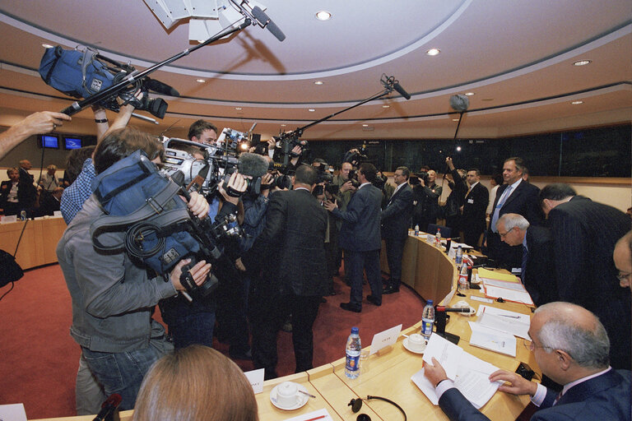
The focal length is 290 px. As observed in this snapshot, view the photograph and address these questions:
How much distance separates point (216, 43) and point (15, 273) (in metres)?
2.87

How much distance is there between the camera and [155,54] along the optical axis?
3939 millimetres

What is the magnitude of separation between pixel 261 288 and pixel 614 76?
16.6ft

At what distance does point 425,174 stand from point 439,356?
412 cm

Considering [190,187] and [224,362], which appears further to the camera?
[190,187]

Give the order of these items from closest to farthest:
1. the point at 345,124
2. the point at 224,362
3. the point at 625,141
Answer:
the point at 224,362
the point at 625,141
the point at 345,124

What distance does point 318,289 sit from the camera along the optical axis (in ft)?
7.04

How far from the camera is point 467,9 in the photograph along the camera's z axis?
2.44 m

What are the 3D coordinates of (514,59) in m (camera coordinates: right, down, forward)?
(2.35, -1.79, 3.49)

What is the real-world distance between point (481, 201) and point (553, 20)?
2821mm

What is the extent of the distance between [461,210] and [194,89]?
5.36 m

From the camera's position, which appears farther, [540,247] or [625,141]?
[625,141]

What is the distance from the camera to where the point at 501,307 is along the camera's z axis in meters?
2.21

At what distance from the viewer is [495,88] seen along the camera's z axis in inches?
174

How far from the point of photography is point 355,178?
4363 mm

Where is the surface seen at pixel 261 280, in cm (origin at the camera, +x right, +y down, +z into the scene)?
(-41, 53, 221)

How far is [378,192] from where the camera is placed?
3.67 metres

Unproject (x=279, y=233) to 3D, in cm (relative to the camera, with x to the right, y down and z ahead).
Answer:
(-27, 17, 215)

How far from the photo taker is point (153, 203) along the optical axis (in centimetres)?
101

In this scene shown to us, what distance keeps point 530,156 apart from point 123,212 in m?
8.21

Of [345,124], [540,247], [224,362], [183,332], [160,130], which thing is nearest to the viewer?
[224,362]

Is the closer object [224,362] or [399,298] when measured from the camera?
[224,362]

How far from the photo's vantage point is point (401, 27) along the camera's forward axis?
3.04 meters
